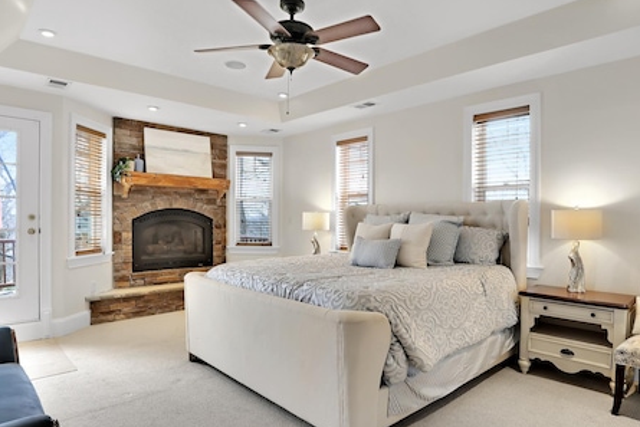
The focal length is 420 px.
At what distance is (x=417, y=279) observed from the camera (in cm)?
283

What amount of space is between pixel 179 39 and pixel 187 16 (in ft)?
1.54

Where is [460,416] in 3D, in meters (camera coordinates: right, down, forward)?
(0.91, 1.31, 2.60)

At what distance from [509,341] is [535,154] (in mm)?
1690

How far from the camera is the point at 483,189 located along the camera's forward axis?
13.6 ft

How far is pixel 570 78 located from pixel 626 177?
38.4 inches

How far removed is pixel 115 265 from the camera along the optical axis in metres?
5.53

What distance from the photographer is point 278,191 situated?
657 centimetres

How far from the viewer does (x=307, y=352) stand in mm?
2387

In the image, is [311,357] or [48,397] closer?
[311,357]

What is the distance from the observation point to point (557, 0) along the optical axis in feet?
9.56

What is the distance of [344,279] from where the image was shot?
2859 millimetres

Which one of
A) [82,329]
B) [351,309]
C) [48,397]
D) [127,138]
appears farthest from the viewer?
[127,138]

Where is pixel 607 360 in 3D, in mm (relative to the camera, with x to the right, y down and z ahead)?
(2072, 1056, 2851)

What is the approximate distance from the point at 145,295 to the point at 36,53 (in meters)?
2.86

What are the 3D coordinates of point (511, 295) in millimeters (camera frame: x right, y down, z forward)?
(1595, 683, 3361)

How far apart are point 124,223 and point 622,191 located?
18.1 feet

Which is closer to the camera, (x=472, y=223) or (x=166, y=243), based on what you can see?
(x=472, y=223)

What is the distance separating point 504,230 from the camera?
12.4 ft

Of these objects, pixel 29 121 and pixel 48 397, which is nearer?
pixel 48 397

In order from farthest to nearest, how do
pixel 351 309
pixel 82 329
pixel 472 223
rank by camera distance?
pixel 82 329, pixel 472 223, pixel 351 309

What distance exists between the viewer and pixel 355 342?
2.11m

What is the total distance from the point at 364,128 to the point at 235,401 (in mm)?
3620
